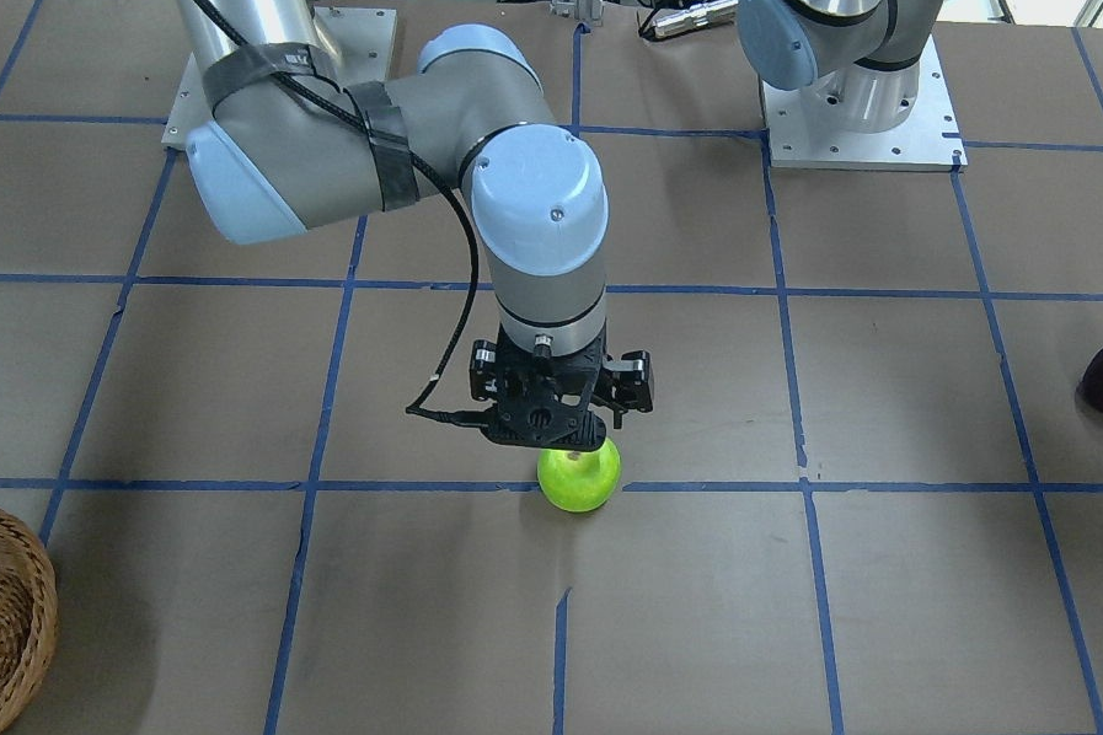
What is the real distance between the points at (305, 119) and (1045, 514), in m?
0.763
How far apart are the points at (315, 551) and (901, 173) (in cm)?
81.0
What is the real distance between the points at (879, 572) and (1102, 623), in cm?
21.0
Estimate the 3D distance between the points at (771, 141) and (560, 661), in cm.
67.5
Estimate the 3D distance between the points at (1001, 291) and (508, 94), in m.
0.684
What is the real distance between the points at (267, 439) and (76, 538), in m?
0.186
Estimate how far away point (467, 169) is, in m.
0.538
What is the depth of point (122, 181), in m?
1.020
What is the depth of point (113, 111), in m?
1.074
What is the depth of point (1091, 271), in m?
1.018
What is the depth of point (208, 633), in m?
0.768
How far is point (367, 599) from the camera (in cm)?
79.3
